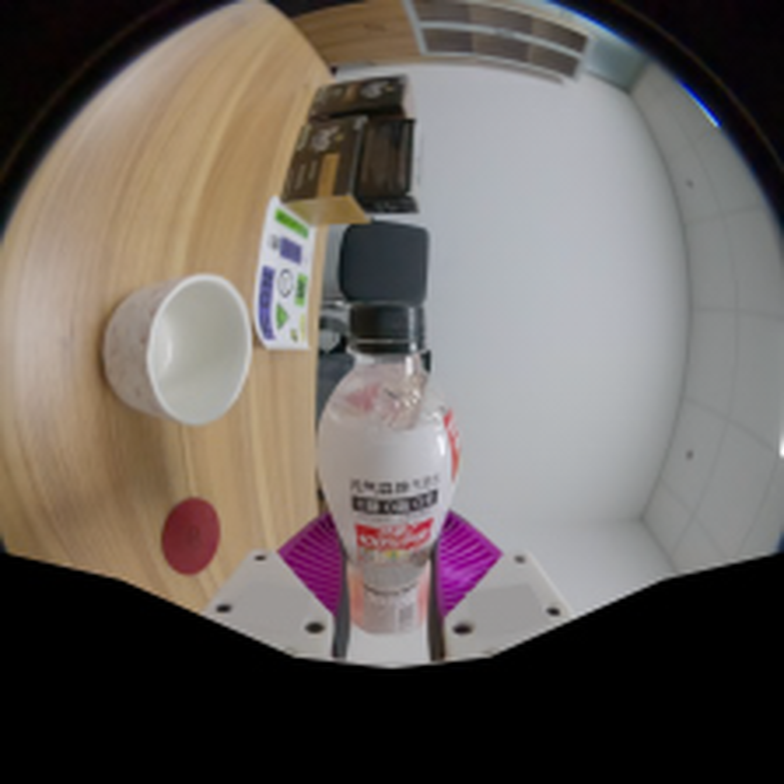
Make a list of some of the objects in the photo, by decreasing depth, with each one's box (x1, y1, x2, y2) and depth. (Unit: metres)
- black office chair: [315, 220, 430, 420]; 1.240 m
- white card: [256, 196, 315, 350]; 0.367 m
- black cardboard box: [280, 116, 371, 224]; 0.307 m
- red round coaster: [161, 497, 220, 574]; 0.228 m
- white cup: [102, 273, 252, 427]; 0.199 m

